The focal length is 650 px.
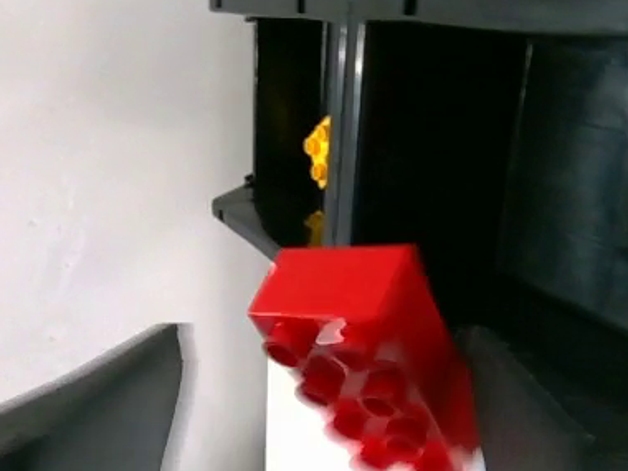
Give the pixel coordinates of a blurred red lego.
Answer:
(359, 346)

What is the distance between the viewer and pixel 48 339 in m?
0.507

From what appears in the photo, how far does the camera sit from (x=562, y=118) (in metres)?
0.241

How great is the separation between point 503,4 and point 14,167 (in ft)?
1.289

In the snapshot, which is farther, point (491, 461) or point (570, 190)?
point (570, 190)

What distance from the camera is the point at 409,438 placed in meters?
0.140

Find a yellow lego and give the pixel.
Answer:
[319, 151]

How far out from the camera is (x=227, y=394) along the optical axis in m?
0.599

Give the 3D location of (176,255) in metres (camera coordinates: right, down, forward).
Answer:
(-0.111, 0.016, 0.532)

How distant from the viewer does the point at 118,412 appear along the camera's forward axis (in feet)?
0.374

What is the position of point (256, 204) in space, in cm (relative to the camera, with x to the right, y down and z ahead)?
(-3.1, -1.7, 36.5)

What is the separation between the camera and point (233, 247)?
551 mm

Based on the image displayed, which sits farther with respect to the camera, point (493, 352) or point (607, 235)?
point (607, 235)

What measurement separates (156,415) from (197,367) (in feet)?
1.487

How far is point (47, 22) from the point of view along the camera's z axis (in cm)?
44.0

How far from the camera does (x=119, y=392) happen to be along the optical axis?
0.378ft

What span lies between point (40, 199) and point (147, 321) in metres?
0.131

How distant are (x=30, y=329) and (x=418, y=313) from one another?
43.9 cm

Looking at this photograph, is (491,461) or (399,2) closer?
(491,461)
